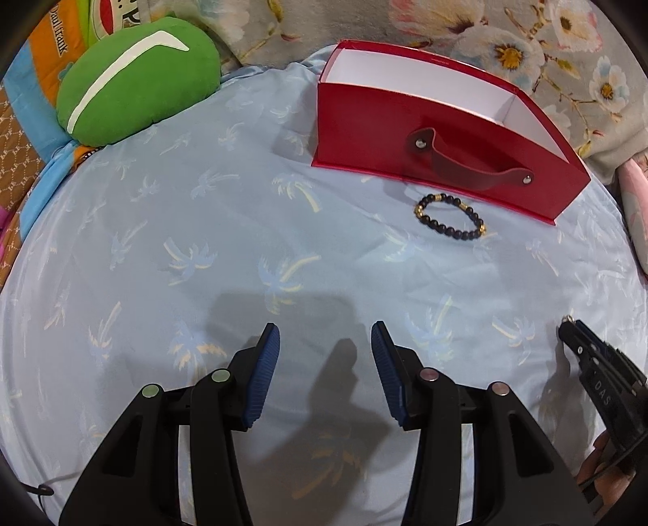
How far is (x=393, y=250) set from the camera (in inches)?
7.13

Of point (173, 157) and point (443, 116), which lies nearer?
point (443, 116)

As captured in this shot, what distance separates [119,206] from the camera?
200 mm

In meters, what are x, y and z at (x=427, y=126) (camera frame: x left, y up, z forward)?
(-0.089, 0.117, 0.178)

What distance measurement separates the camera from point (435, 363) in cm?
13.6

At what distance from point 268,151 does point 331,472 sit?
0.282 m

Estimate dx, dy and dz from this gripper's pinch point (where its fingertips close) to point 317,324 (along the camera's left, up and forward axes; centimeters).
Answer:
(0.4, -0.3, 1.8)

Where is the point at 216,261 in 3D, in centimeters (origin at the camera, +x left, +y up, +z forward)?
(7.8, 0.0, 17.0)

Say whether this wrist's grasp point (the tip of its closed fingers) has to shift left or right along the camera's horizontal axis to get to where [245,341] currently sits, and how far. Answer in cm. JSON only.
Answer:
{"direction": "left", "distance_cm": 4.7}

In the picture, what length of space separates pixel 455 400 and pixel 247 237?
169 mm

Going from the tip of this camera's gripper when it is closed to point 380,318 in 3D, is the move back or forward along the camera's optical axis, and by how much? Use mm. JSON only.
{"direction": "forward", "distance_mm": 22}

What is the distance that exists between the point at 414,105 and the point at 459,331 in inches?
6.96

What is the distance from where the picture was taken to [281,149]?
0.822 ft

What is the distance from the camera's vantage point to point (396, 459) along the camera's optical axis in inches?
4.08

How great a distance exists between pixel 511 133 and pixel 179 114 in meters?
0.462

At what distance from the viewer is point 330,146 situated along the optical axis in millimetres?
219

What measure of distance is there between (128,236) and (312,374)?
7.95 inches

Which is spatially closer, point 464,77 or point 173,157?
point 173,157

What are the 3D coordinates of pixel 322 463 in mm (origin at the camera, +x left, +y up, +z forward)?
(1, -109, 103)

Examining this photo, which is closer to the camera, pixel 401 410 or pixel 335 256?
pixel 401 410

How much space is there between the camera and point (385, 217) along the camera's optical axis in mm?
199

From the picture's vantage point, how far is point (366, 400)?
0.124 meters

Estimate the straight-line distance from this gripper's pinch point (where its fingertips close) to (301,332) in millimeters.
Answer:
21

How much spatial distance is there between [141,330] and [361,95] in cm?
24.3

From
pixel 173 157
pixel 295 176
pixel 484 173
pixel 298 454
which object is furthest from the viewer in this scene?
pixel 173 157

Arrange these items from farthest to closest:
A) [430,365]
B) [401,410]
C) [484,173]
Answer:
1. [484,173]
2. [430,365]
3. [401,410]

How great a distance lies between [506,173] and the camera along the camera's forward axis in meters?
0.172
